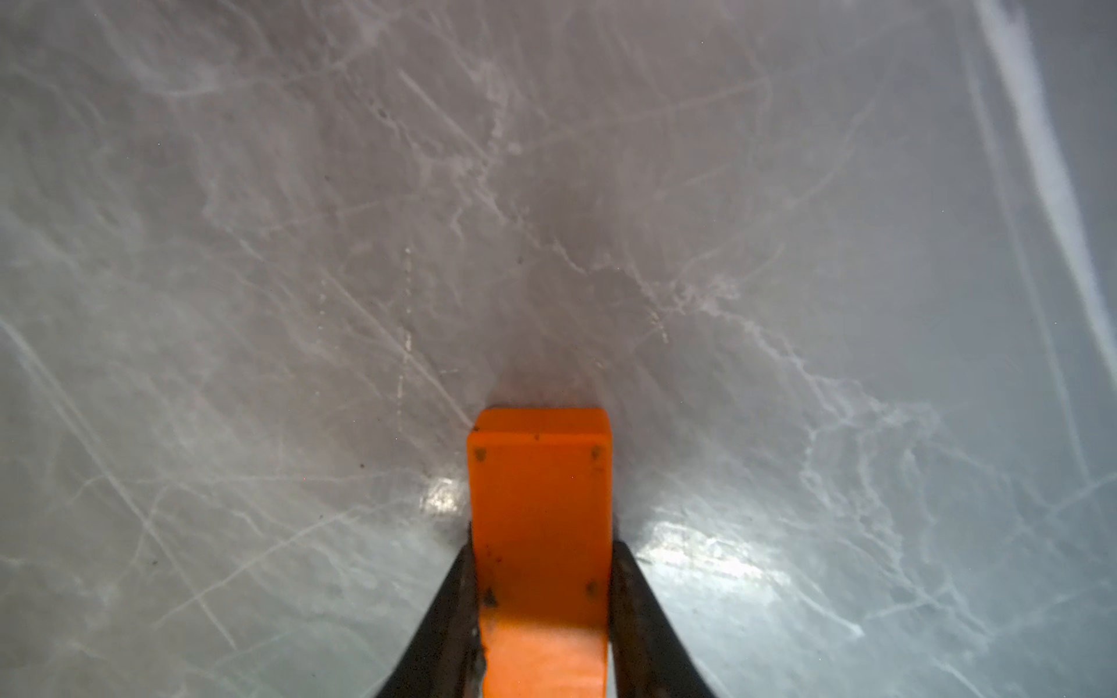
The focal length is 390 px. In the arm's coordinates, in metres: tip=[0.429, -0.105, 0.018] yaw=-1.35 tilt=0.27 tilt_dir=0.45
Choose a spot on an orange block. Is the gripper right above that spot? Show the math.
Orange block: pixel (541, 454)
Spot straight below the gripper: (546, 564)
Gap right in the image ≈ 0.000 m
Gap up in the image ≈ 0.034 m
Image right, in the arm's axes = (cos(yaw), sin(yaw)) = (cos(-1.35), sin(-1.35)) = (0.219, -0.976)
Image up, in the arm's axes = (-sin(yaw), cos(yaw)) = (0.976, 0.219)
Move = gap right × image right + gap up × image up = 0.000 × (0.219, -0.976) + 0.034 × (0.976, 0.219) = (0.033, 0.007) m
New position = tip + move = (0.429, -0.105) + (0.033, 0.007) = (0.462, -0.098) m
Length of the move = √(0.033² + 0.007²) = 0.034 m
Lined up (within 0.02 m)? 0.034 ≥ 0.02, so no
